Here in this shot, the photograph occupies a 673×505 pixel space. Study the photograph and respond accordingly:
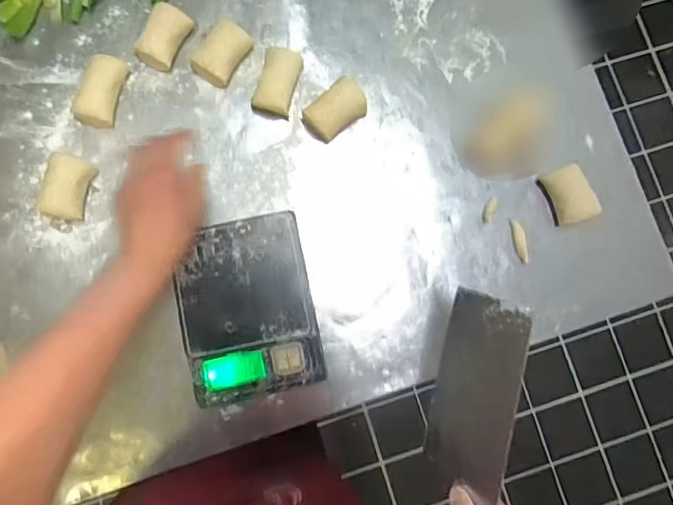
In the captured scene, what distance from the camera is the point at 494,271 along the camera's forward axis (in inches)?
23.76

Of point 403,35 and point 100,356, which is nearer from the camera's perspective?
point 100,356

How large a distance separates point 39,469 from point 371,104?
49.8 cm

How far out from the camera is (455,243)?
1.985 ft

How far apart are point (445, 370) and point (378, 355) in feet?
0.319

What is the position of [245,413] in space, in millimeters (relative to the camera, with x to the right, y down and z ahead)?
(-107, 189, 572)

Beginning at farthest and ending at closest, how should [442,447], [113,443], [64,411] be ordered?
[113,443]
[442,447]
[64,411]

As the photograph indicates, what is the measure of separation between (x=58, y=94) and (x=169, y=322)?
318 millimetres

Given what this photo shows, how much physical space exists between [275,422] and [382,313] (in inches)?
7.16

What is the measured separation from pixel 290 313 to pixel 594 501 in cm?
125.8

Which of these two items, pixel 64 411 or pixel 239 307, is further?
pixel 239 307

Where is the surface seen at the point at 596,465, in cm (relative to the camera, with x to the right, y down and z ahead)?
(69.7, 56.9, 135.5)

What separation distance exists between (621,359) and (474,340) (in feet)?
3.546

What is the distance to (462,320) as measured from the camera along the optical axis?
1.668 feet

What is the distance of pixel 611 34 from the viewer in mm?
1434

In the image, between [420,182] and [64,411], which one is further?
[420,182]

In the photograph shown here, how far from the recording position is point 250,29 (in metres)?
0.598

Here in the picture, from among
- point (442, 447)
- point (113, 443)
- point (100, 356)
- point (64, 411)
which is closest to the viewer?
point (64, 411)

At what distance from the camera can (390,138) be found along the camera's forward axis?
1.968ft

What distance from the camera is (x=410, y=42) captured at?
61.5 cm

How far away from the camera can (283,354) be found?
0.562 metres

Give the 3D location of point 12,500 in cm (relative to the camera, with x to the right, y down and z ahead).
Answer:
(-20.0, 15.2, 29.8)

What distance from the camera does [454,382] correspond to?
1.665 feet
